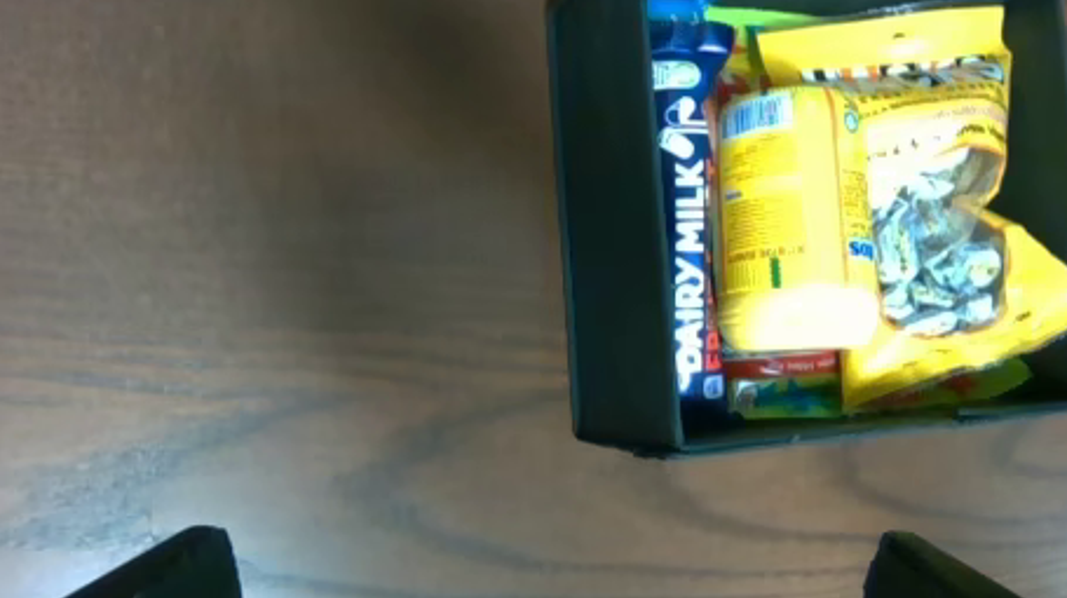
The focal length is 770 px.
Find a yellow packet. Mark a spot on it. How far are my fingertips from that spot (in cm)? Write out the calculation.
Where the fingertips would meet: pixel (538, 568), depth ~ 9.5 cm
Yellow packet: pixel (986, 299), depth ~ 30.1 cm
Ahead = object depth - fingertip depth = 30.1 - 9.5 = 20.6 cm
Right of the fingertips ~ 17.6 cm
Down from the fingertips ~ -3.4 cm
Total distance = sqrt(ahead**2 + right**2 + down**2) = sqrt(20.6**2 + 17.6**2 + (-3.4)**2) = 27.3 cm
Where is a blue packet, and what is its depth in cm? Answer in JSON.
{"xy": [688, 41], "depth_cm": 27.2}
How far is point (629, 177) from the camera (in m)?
0.258
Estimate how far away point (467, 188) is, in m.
0.304
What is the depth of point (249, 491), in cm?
26.8
